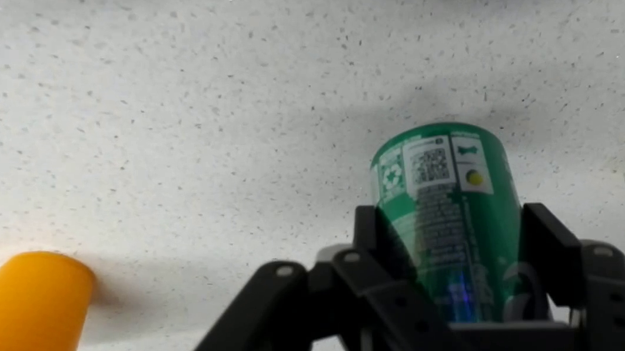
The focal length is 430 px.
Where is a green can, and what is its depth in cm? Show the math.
Pixel: (449, 204)
Endpoints: (395, 241), (520, 206)
Size in the image = √((520 - 395)² + (241 - 206)²) = 130 px
Physical size ≈ 4.6 cm
Depth = focal length · physical size / size in the image = 430 · 4.6 / 130 = 15.2 cm
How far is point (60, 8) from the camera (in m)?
0.193
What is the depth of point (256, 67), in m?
0.221
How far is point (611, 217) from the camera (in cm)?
33.5
